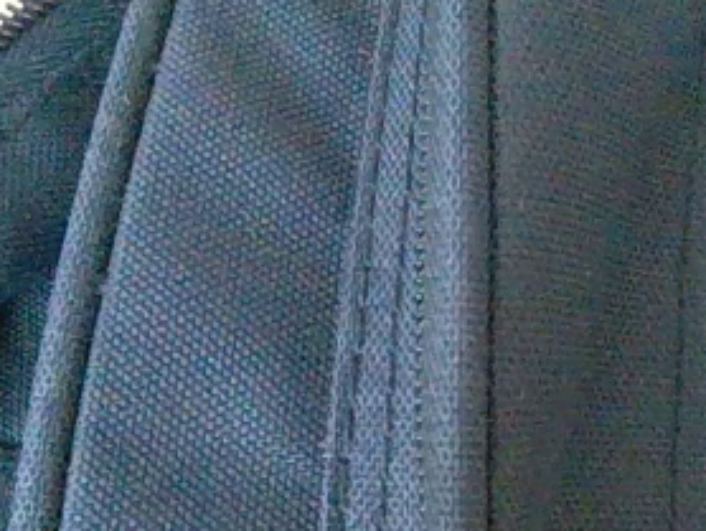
Prompt: How far do you reckon pixel (275, 268) is from pixel (74, 59)? Answer in cm. Roughly is fine. Spell it out.
Response: four centimetres

Prompt: How far do you reckon pixel (209, 306) is from pixel (448, 433)? Answer in cm. Roughly is fine. Spell it out.
Response: four centimetres

Prompt: How far do you reckon pixel (516, 499) is from pixel (8, 438)? Answer in cm. Roughly is fine. Spell it out.
Response: seven centimetres

Prompt: Pixel (516, 499) vs pixel (74, 59), which is nearer the lens?
Response: pixel (516, 499)

Prompt: Tell me the distance from the viewpoint to pixel (209, 306). Answer in cm. Roughly is fine. Spell it out.
Response: eleven centimetres

Prompt: What distance is pixel (275, 268) from the camera at? Answer in cm. Roughly is fine. Spell it out.
Response: eleven centimetres

Prompt: Along the viewing direction, how far away is pixel (448, 433)? Answer in cm. Roughly is fine. Spell it out.
Response: eight centimetres

